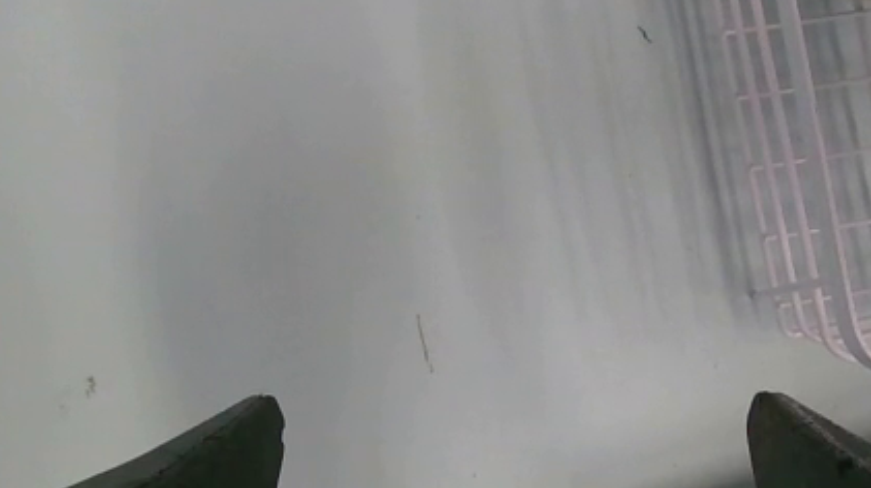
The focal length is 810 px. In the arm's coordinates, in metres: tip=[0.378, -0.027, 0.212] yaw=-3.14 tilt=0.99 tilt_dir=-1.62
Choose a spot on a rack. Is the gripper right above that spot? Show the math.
Rack: pixel (867, 120)
Spot straight below the gripper: (486, 408)
Gap right in the image ~ 0.177 m
Gap up in the image ~ 0.131 m
Image right, in the arm's axes = (cos(yaw), sin(yaw)) = (cos(-3.14), sin(-3.14)) = (-1.000, -0.002)
Image up, in the arm's axes = (-sin(yaw), cos(yaw)) = (0.002, -1.000)
Move = gap right * image right + gap up * image up = 0.177 * (-1.000, -0.002) + 0.131 * (0.002, -1.000) = (-0.177, -0.131) m
New position = tip + move = (0.378, -0.027) + (-0.177, -0.131) = (0.201, -0.158) m
Length of the move = sqrt((-0.177)**2 + (-0.131)**2) = 0.220 m
Lined up (within 0.02 m)? 0.220 >= 0.02, so no
